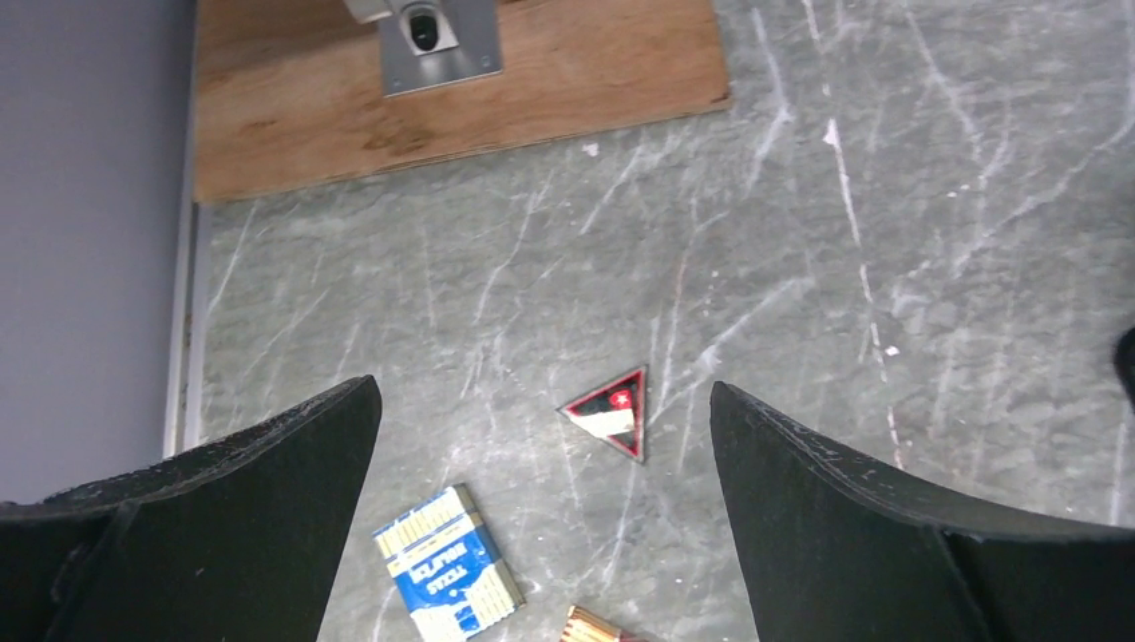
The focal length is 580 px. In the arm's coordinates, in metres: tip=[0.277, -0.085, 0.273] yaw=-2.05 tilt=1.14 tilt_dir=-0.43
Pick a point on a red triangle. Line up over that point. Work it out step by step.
Red triangle: at (604, 411)
Going straight down, the gripper lands at: (597, 444)
Error right in the picture ≈ 0.005 m
Error up in the picture ≈ 0.023 m
Picture right, in the arm's axes = (cos(yaw), sin(yaw)) = (cos(-2.05), sin(-2.05)) = (-0.461, -0.887)
Picture up, in the arm's axes = (-sin(yaw), cos(yaw)) = (0.887, -0.461)
Move = error right × picture right + error up × picture up = 0.005 × (-0.461, -0.887) + 0.023 × (0.887, -0.461) = (0.018, -0.015) m
Goal = tip + move = (0.277, -0.085) + (0.018, -0.015) = (0.295, -0.100) m
Distance to move = √(0.018² + (-0.015)²) = 0.023 m
Already lined up (within 0.02 m)? 0.023 ≥ 0.02, so no
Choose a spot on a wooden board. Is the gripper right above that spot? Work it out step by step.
Wooden board: at (612, 60)
Going straight down, the gripper lands at: (597, 444)
Error right in the picture ≈ 0.015 m
Error up in the picture ≈ 0.292 m
Picture right, in the arm's axes = (cos(yaw), sin(yaw)) = (cos(-2.05), sin(-2.05)) = (-0.461, -0.887)
Picture up, in the arm's axes = (-sin(yaw), cos(yaw)) = (0.887, -0.461)
Move = error right × picture right + error up × picture up = 0.015 × (-0.461, -0.887) + 0.292 × (0.887, -0.461) = (0.252, -0.148) m
Goal = tip + move = (0.277, -0.085) + (0.252, -0.148) = (0.529, -0.233) m
Distance to move = √(0.252² + (-0.148)²) = 0.292 m
Lined up (within 0.02 m)? 0.292 ≥ 0.02, so no
